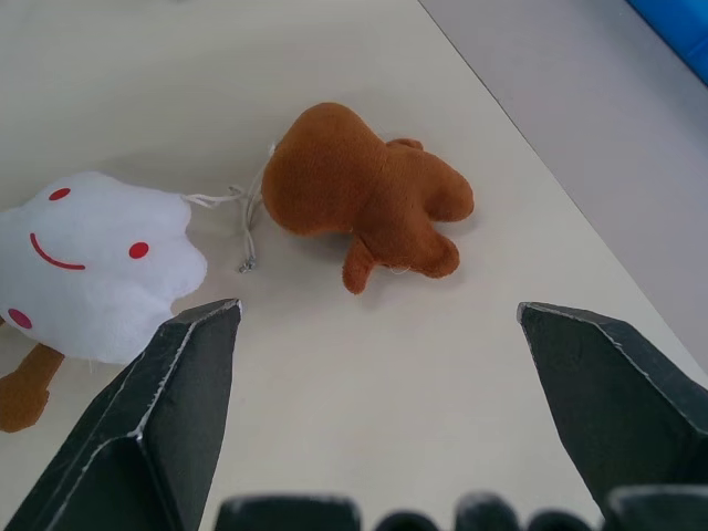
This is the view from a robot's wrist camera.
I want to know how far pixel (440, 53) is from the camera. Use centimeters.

Depth: 30.7 cm.

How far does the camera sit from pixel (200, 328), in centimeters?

Depth: 7.8 cm.

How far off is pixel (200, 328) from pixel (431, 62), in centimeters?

Close to 28.3 cm.

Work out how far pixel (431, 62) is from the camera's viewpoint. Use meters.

It's roughly 0.302 m from the lens.

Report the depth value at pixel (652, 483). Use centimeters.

6.3 cm or so.

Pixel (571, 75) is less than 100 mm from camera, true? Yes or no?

No

